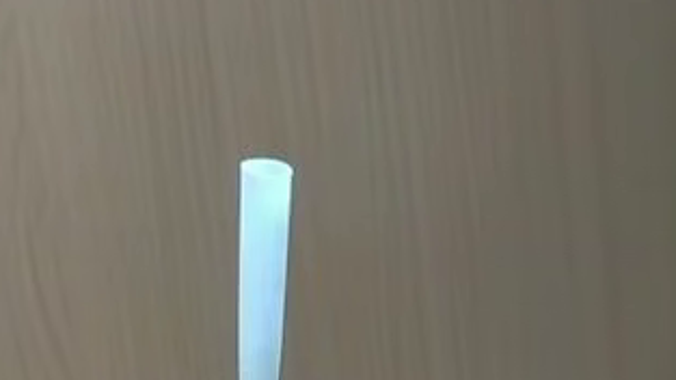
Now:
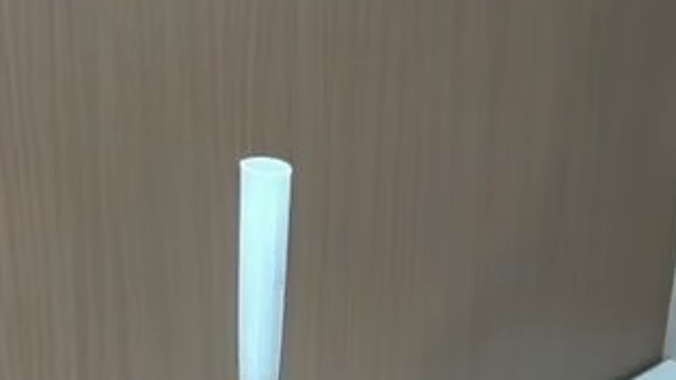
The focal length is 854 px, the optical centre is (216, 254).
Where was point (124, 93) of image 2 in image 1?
hidden
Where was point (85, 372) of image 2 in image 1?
out of view
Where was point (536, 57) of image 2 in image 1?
[652, 235]
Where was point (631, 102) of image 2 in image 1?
out of view
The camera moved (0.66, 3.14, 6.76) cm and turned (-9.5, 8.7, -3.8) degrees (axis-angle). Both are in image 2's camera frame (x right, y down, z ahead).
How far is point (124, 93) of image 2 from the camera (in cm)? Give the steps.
Same point in image 1: hidden, so can't triangulate
Depth by eye: about 36.9 cm
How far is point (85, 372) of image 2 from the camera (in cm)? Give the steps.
Same point in image 1: out of view, so can't triangulate
Depth by eye: about 39.6 cm
